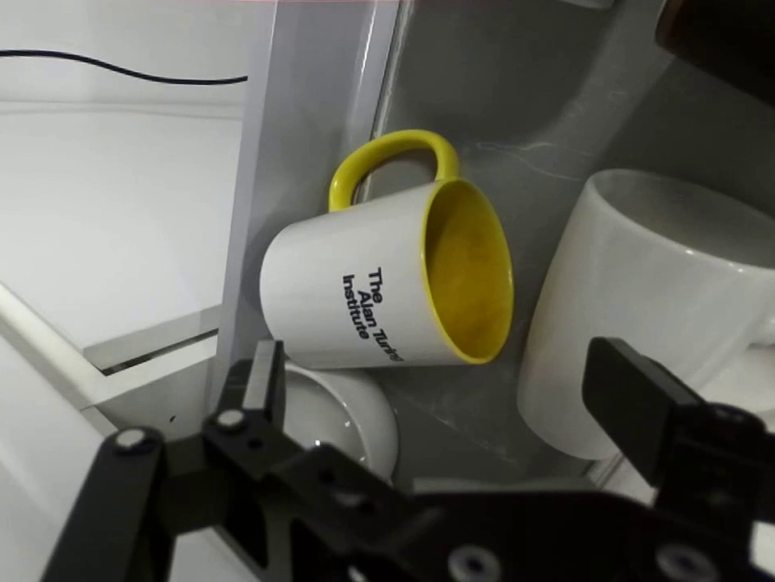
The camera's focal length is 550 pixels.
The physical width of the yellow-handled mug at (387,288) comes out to 11.7 cm.
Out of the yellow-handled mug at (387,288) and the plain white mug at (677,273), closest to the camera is the plain white mug.
